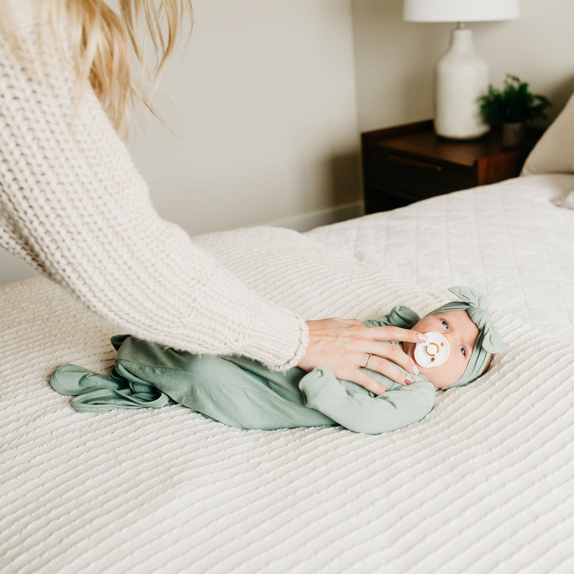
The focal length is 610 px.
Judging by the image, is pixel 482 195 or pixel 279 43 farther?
pixel 279 43

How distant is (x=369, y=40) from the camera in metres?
3.19

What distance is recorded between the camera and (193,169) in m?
3.05

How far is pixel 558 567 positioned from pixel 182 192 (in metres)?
2.64

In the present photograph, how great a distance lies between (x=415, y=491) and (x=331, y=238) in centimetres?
102

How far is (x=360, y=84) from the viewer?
3369 millimetres

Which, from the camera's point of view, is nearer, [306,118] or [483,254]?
[483,254]

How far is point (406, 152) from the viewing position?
255cm

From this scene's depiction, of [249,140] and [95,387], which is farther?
[249,140]

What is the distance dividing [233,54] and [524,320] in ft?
7.28

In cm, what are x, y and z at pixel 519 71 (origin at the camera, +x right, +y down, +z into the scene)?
(95, -89, 251)

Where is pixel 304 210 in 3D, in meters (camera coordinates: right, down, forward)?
(0.10, -0.43, 3.46)

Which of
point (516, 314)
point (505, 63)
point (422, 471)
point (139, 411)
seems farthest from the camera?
point (505, 63)

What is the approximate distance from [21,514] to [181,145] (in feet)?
7.86

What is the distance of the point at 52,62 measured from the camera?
0.67 m

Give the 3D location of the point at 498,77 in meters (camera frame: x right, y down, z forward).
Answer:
(0.91, -0.90, 2.61)

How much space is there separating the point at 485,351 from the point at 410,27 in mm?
2290

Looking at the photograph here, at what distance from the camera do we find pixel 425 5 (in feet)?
7.38

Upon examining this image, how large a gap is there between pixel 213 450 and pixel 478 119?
2043 millimetres

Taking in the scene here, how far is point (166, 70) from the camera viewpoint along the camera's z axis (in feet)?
9.36

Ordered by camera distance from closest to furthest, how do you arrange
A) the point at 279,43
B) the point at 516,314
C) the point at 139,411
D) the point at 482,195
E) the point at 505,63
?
the point at 139,411, the point at 516,314, the point at 482,195, the point at 505,63, the point at 279,43

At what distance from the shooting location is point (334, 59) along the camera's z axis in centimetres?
327

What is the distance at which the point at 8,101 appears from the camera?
65 centimetres
